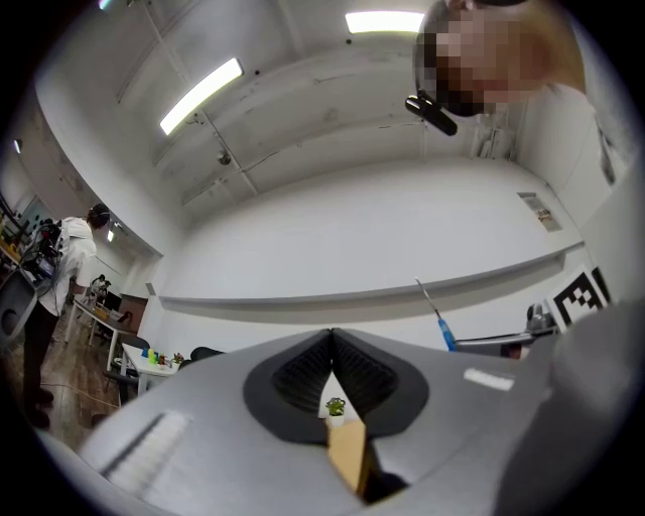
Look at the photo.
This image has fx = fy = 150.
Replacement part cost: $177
Quick one: point [275, 187] or point [377, 218], which is farther out from the camera?
=> point [275, 187]
For this image, determine the depth of point [403, 152]. (Unit: cm)
=> 147.9
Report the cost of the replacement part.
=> $177
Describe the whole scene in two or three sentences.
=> A fisheye view shows a white-walled room with long ceiling lights, with dark ribbed gripper fingers at the bottom centre. A person with a blurred face leans in at the upper right, and another person in a light top and dark trousers stands on the left near some tables. A black-and-white square marker and a tool with a blue handle are on the right.
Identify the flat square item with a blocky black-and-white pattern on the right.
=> It is a printed fiducial marker.
distance camera the point at [441, 323]
(Unit: cm)
=> 16.9
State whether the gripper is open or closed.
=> Partly open.
Determine the distance from point [231, 148] to the point at [441, 323]. (Unit: cm)
=> 259.7
